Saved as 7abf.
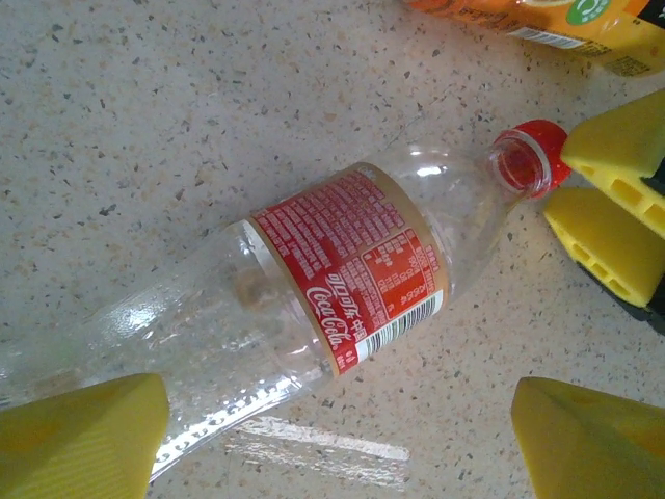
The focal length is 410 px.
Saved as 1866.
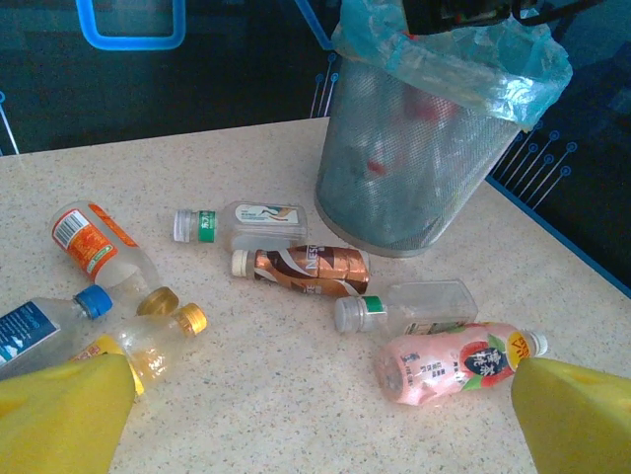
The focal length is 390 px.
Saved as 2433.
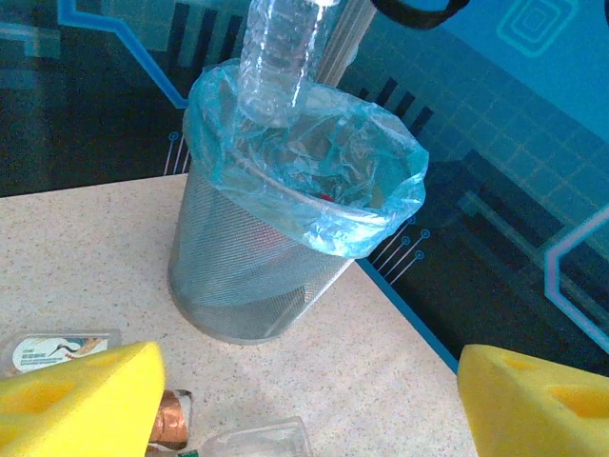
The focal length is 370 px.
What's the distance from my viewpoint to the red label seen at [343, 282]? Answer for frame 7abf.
Roughly 114 millimetres

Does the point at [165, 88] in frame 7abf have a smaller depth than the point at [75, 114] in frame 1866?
Yes

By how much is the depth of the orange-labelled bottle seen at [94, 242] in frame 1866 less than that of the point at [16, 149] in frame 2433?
80 millimetres

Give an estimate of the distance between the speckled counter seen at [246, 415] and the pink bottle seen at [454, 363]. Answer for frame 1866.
Roughly 215 millimetres

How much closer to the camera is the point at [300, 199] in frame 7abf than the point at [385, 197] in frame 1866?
377 millimetres

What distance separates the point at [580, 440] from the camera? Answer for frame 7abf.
Roughly 68 millimetres

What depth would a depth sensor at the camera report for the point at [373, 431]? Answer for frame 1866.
Roughly 383 millimetres

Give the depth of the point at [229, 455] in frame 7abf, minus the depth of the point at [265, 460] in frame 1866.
-174 millimetres

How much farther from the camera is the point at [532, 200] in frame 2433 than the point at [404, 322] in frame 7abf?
416 millimetres

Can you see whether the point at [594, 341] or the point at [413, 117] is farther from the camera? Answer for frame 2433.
The point at [413, 117]

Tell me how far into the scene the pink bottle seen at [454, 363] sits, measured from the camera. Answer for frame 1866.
Roughly 396 millimetres

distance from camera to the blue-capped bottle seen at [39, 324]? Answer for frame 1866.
Roughly 327 millimetres

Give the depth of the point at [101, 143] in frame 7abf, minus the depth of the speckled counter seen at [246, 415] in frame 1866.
-219 millimetres

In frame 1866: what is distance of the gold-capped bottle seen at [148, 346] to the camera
Roughly 338 millimetres

